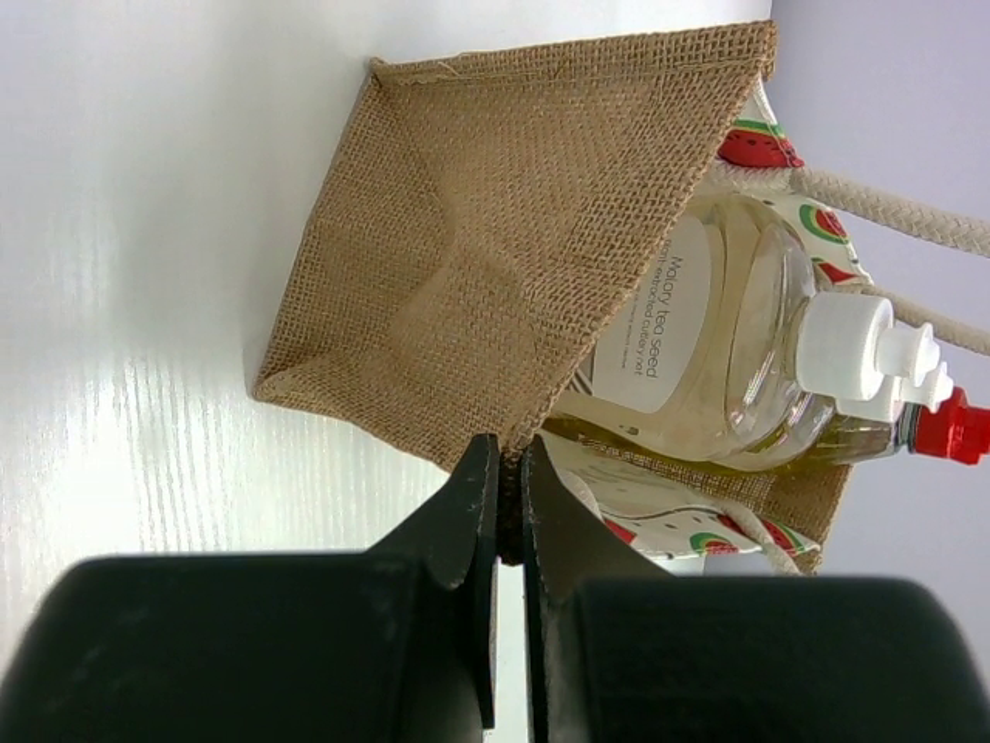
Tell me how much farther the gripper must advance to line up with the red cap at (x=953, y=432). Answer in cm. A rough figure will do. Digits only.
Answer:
5
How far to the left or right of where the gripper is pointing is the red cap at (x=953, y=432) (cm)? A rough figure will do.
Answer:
18 to the right
